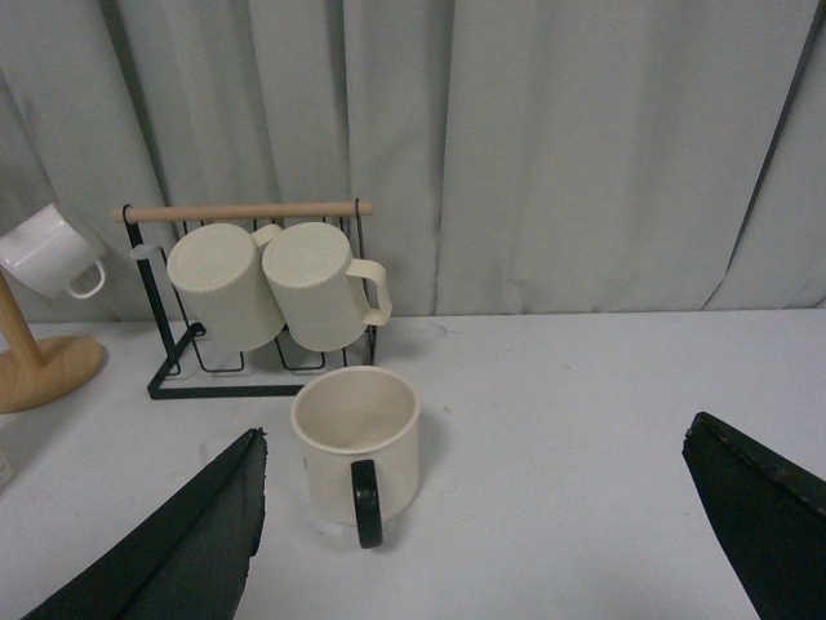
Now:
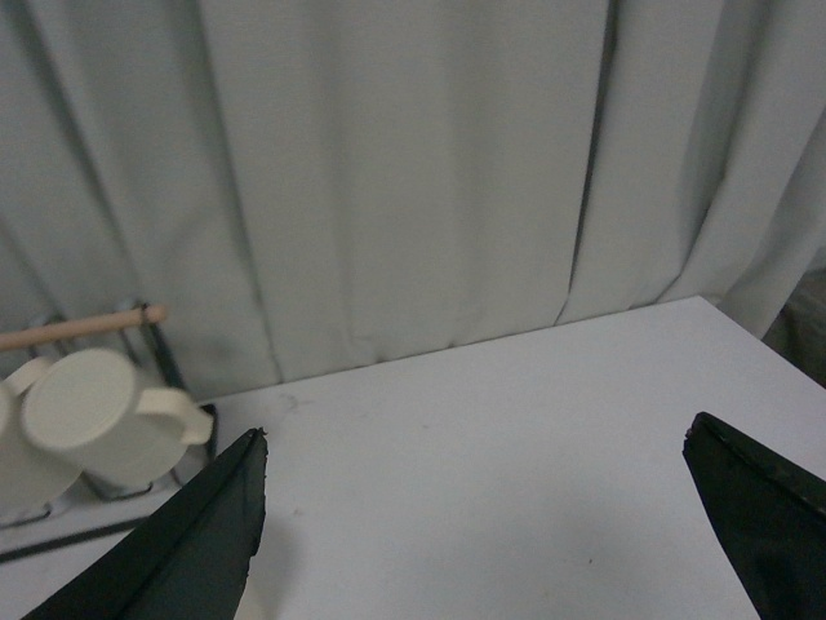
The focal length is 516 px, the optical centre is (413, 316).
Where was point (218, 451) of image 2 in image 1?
[376, 355]
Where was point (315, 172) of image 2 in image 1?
[516, 108]
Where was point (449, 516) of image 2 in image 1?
[586, 439]
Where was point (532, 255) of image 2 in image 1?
[696, 225]
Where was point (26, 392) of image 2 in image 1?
[266, 244]
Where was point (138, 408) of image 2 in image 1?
[348, 271]
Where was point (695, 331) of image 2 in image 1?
out of view
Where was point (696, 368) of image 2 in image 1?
out of view
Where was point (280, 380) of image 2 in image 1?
[433, 312]
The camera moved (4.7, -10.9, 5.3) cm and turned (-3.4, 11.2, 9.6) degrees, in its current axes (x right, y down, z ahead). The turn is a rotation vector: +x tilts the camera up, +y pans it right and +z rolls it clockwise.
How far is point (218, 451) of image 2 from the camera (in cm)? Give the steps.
Same point in image 1: (376, 355)
Lens distortion: small
With the camera's turn undone = (376, 355) rotated by (3.4, -11.2, -9.6) degrees = (277, 340)
Disparity in y = 340 - 451 = -111 px
Pixels from centre = 340 - 316 = 24 px
Depth = (focal length * move down - pixels from centre * move ahead) / disparity = (516 * (-10.9) - 24 * 5.3) / (-111) = (-5624.4 - 127.2) / (-111) = -5751.6 / (-111) = 51.8 cm
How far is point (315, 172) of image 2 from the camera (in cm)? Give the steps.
Same point in image 1: (516, 108)
Lens distortion: small
With the camera's turn undone = (516, 108) rotated by (3.4, -11.2, -9.6) degrees = (377, 68)
Disparity in y = 68 - 172 = -104 px
Pixels from centre = 68 - 316 = -248 px
Depth = (focal length * move down - pixels from centre * move ahead) / disparity = (516 * (-10.9) - (-248) * 5.3) / (-104) = (-5624.4 - (-1314.4)) / (-104) = -4310 / (-104) = 41.4 cm
